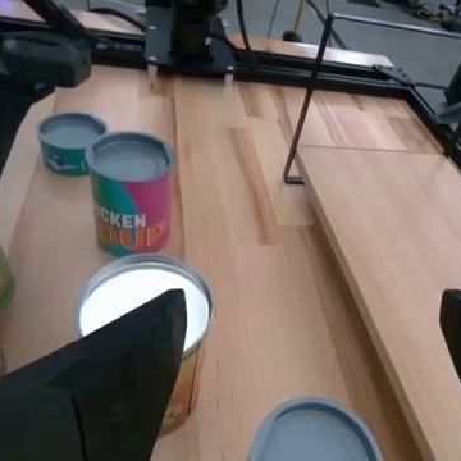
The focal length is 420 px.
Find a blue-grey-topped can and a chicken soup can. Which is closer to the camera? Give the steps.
Blue-grey-topped can: at (310, 436), depth ~ 19.9 cm
Chicken soup can: at (131, 192), depth ~ 30.6 cm
Comparison: 19.9 < 30.6
Closer: blue-grey-topped can
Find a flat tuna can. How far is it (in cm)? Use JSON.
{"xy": [73, 141], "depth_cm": 40.1}
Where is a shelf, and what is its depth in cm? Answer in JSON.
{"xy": [412, 231], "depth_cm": 38.7}
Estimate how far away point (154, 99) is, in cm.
53.4
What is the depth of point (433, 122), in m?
0.64
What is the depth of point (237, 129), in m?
0.53
